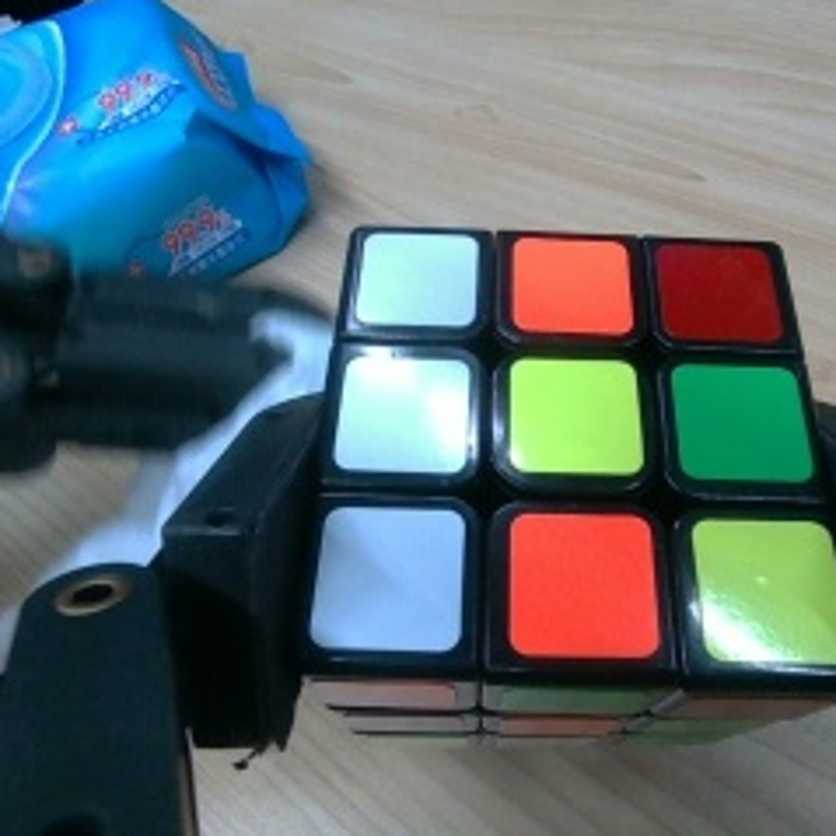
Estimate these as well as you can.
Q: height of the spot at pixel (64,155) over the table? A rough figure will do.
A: ~0.06 m
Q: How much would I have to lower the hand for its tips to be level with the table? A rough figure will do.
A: ~0.08 m
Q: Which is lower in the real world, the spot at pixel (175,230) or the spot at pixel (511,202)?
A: the spot at pixel (511,202)
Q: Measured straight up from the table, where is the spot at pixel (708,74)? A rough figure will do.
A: ~0.00 m
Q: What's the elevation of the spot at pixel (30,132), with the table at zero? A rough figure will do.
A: ~0.06 m
